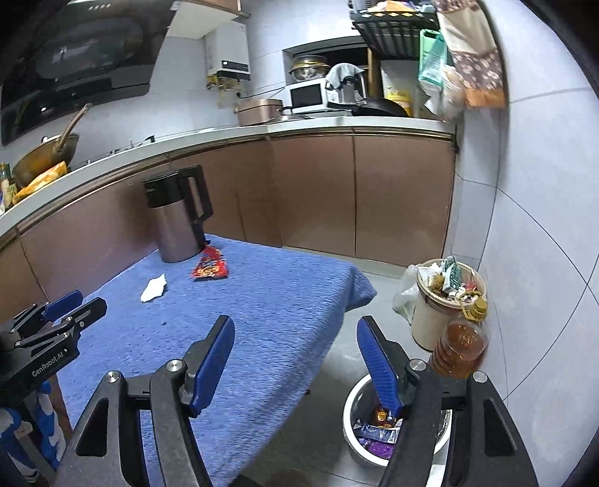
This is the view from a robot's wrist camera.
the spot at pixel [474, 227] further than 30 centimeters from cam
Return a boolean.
True
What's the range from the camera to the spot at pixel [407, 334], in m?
0.824 meters.
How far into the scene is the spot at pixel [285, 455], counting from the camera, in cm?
48.8 centimeters.
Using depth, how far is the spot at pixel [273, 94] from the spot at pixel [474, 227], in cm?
159.3 centimeters.
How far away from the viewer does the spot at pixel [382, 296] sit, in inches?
41.0 inches.
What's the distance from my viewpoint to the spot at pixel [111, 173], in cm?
46.6 centimeters.
